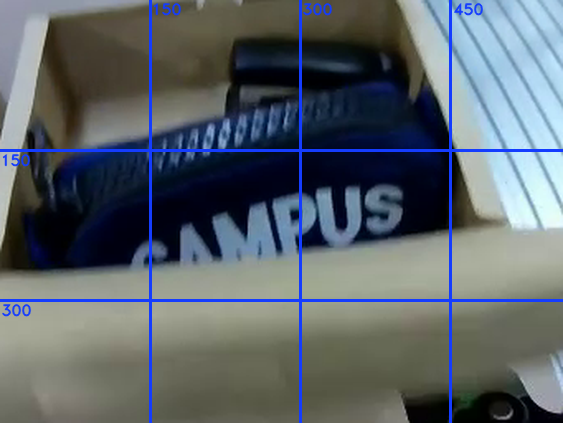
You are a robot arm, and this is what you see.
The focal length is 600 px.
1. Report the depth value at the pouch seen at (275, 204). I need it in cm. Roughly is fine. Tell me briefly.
Roughly 28 cm.
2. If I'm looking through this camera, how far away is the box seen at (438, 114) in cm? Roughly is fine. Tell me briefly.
About 30 cm from the camera.
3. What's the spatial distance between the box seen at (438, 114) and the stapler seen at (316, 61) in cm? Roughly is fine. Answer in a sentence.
They're about 9 cm apart.
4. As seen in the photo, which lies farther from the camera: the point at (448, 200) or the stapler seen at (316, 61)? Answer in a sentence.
I'd go with the stapler seen at (316, 61).
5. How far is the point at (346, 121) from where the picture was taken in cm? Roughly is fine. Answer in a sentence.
It's 27 cm away.
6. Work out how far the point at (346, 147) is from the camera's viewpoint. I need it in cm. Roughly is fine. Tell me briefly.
Looks like 27 cm.
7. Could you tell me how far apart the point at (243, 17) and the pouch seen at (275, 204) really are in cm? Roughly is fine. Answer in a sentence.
That's roughly 15 cm.
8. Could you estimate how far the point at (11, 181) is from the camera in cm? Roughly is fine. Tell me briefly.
Looks like 27 cm.
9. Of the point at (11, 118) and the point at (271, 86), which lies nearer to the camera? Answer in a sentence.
I'd say the point at (11, 118).
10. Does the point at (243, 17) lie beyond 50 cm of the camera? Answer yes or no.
no
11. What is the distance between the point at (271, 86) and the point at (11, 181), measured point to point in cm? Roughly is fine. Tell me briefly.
Approximately 17 cm.
